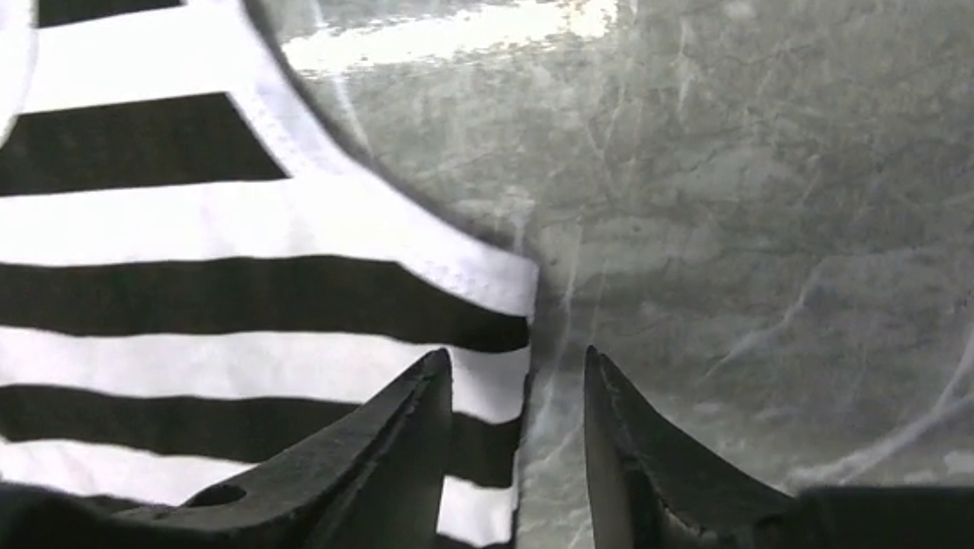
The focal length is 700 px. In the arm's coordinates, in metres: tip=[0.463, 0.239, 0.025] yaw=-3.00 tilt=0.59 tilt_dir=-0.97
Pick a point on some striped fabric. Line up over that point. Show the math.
Striped fabric: at (190, 285)
Where the gripper would land: (524, 354)
Error right in the image ≈ -0.089 m
Error up in the image ≈ 0.007 m
Image right, in the arm's axes = (cos(yaw), sin(yaw)) = (cos(-3.00), sin(-3.00)) = (-0.990, -0.141)
Image up, in the arm's axes = (-sin(yaw), cos(yaw)) = (0.141, -0.990)
Move = error right · image right + error up · image up = -0.089 · (-0.990, -0.141) + 0.007 · (0.141, -0.990) = (0.089, 0.006) m
Goal = tip + move = (0.463, 0.239) + (0.089, 0.006) = (0.552, 0.245) m
Distance to move = √(0.089² + 0.006²) = 0.089 m
Lined up already (within 0.02 m)? 0.089 ≥ 0.02, so no
